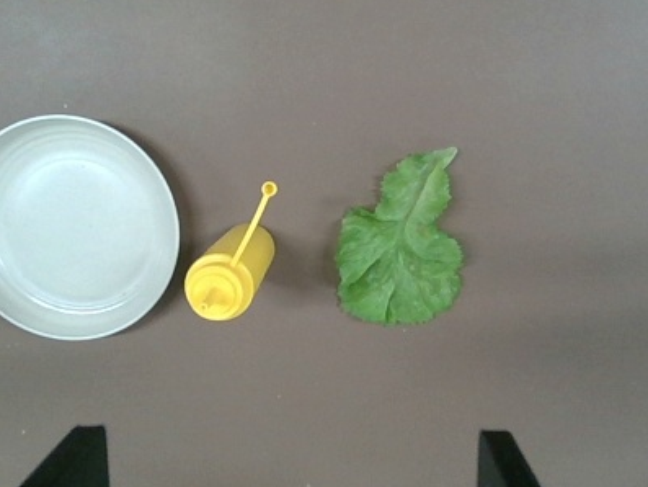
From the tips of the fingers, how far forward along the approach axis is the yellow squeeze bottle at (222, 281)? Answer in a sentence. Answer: Along where the gripper points, the separation between its tips and the yellow squeeze bottle at (222, 281) is 25.5 centimeters.
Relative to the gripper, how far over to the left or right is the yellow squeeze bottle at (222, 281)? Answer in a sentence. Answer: The left-right offset of the yellow squeeze bottle at (222, 281) with respect to the end effector is 6.4 centimeters left.
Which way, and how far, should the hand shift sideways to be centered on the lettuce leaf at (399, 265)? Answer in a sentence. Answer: Seen from the wrist camera, the lettuce leaf at (399, 265) is offset from the fingertips by 6.6 centimeters right.
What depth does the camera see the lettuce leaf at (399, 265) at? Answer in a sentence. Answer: From the lens, the lettuce leaf at (399, 265) is about 55.7 centimeters away.
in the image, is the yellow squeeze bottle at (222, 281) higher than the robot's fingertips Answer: Yes.
